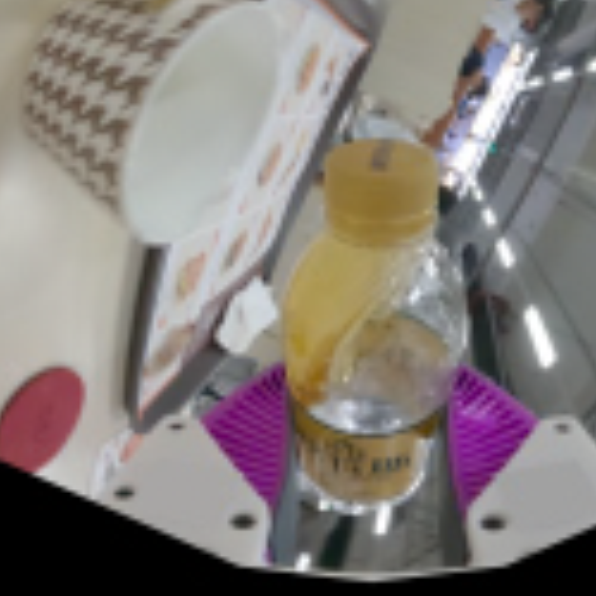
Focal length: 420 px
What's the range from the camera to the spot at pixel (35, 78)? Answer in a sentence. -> Looking through the camera, the spot at pixel (35, 78) is about 9.3 cm away.
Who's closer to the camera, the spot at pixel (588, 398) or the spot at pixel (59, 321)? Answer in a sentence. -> The spot at pixel (588, 398) and the spot at pixel (59, 321) differ in depth, and the closer of them is the spot at pixel (59, 321).
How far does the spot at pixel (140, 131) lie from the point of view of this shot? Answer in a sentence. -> The distance from the camera to the spot at pixel (140, 131) is 8.5 cm.
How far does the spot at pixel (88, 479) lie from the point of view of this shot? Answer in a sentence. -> The distance from the camera to the spot at pixel (88, 479) comes out to 31.2 cm.
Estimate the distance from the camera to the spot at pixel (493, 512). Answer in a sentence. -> The spot at pixel (493, 512) sits 6.9 cm from the camera.
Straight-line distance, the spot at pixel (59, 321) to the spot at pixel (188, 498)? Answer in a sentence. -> Taking depth into account, the spot at pixel (59, 321) and the spot at pixel (188, 498) are 15.3 cm apart.
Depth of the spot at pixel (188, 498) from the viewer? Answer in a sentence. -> The spot at pixel (188, 498) has a depth from the camera of 7.9 cm.
